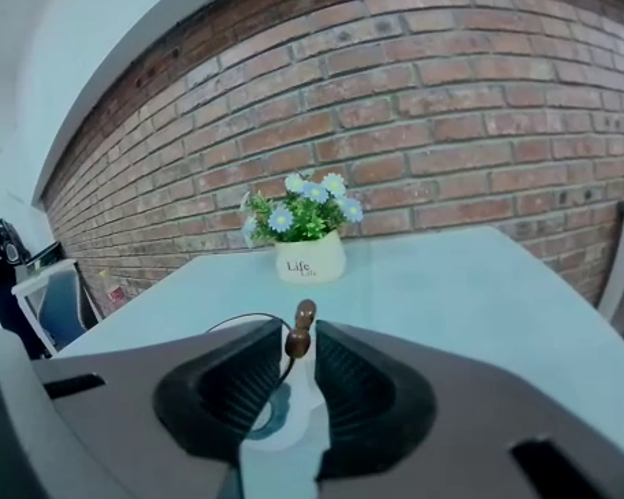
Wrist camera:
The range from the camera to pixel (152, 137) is 48.5 cm.
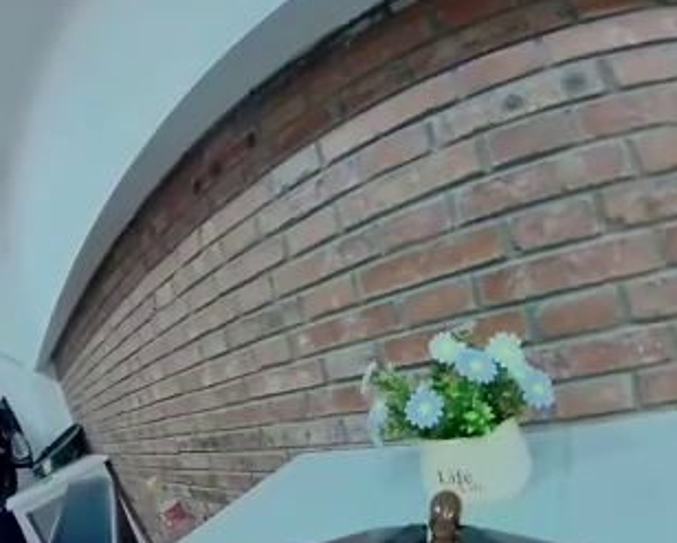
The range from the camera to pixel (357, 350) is 54.0 cm.
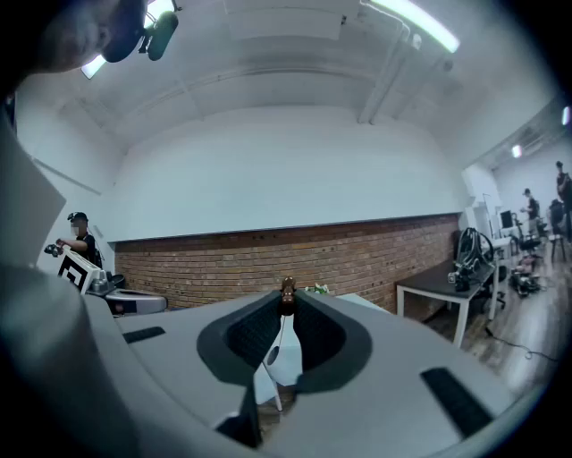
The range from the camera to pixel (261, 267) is 118.0 cm.
